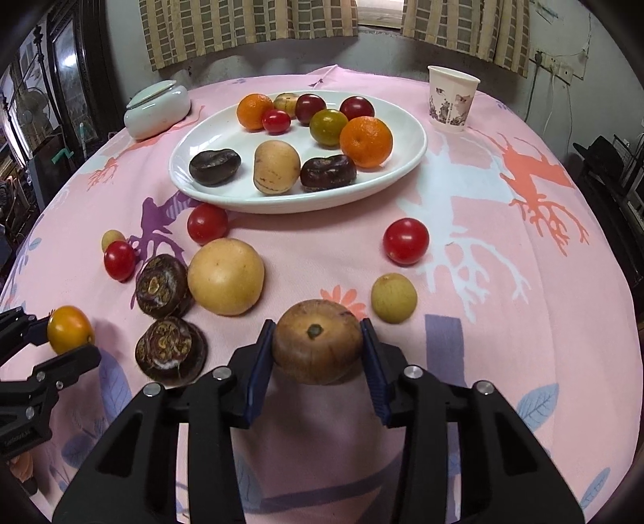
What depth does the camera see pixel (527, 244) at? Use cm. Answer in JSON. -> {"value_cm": 14.7}
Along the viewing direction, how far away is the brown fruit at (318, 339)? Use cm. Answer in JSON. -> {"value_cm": 9.8}
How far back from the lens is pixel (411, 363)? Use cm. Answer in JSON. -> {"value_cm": 11.6}
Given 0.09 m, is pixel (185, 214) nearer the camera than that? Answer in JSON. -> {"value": false}
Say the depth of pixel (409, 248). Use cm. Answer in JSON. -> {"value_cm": 14.1}
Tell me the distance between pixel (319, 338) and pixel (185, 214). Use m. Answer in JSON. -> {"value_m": 0.169}
